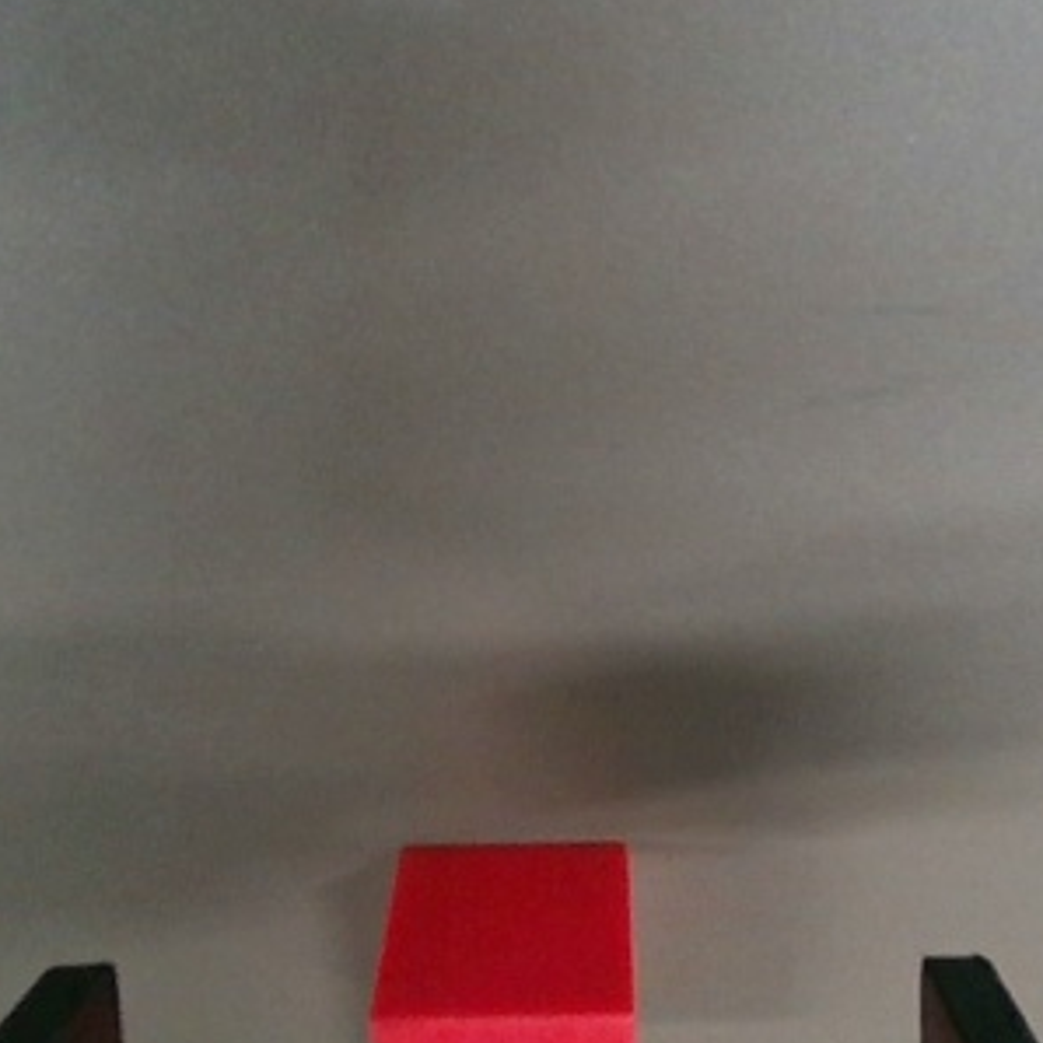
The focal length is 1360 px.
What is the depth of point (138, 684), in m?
0.192
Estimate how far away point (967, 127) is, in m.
0.161
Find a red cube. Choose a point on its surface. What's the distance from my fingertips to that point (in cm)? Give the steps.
Where the fingertips would meet: pixel (523, 981), depth ≈ 16.4 cm
Red cube: pixel (505, 1016), depth ≈ 17.8 cm
Forward = object depth − fingertip depth = 17.8 − 16.4 = 1.4 cm
Right of the fingertips ≈ -0.3 cm
Down from the fingertips ≈ 1.0 cm
Straight-line distance = √(forward² + right² + down²) = √(1.4² + (-0.3)² + 1.0²) = 1.7 cm
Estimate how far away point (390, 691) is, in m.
0.193
